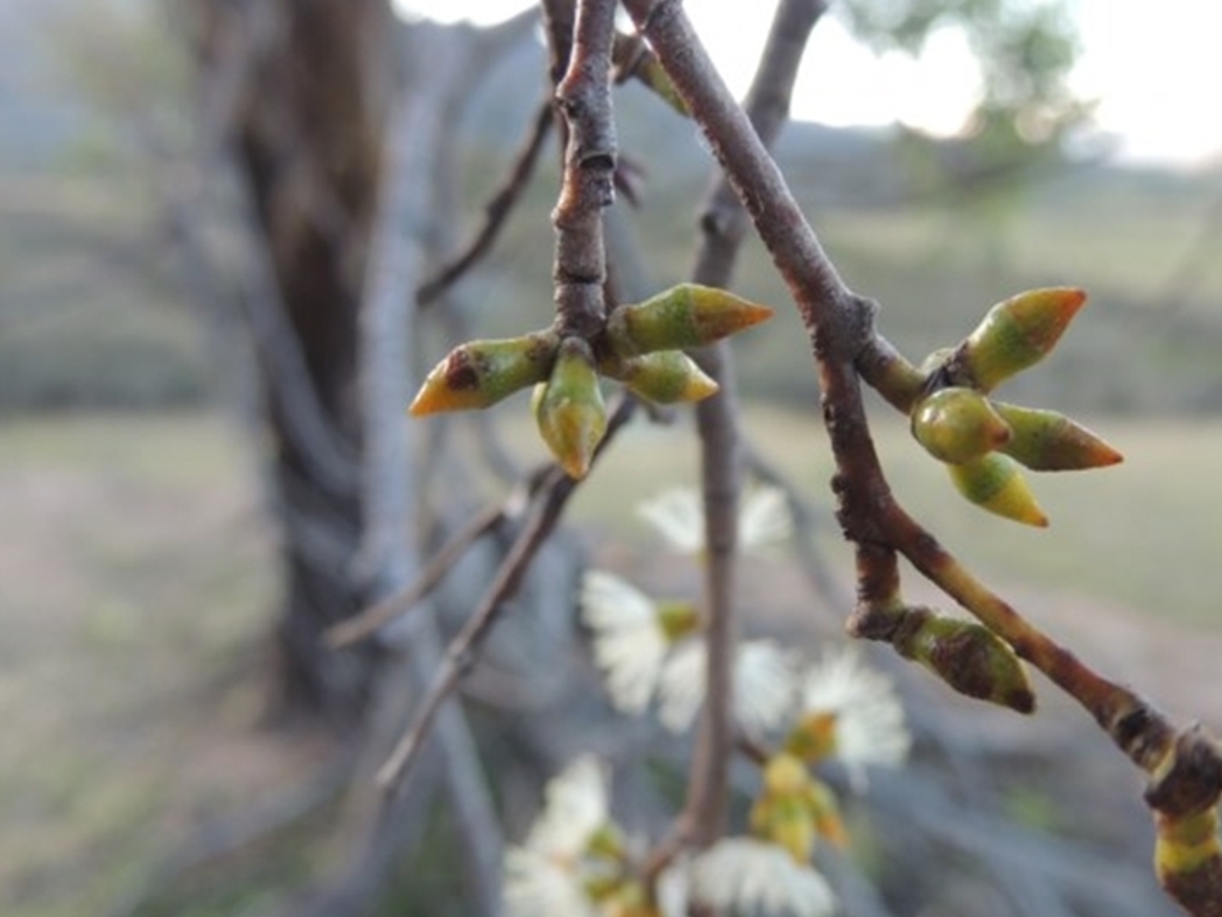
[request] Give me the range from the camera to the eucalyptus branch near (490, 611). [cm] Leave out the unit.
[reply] 13.7
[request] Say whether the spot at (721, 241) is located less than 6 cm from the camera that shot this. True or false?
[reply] false
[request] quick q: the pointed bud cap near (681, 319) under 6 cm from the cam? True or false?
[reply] false
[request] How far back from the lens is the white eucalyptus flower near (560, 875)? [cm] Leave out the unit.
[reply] 18.6
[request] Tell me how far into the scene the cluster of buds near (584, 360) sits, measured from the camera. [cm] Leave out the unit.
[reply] 10.3
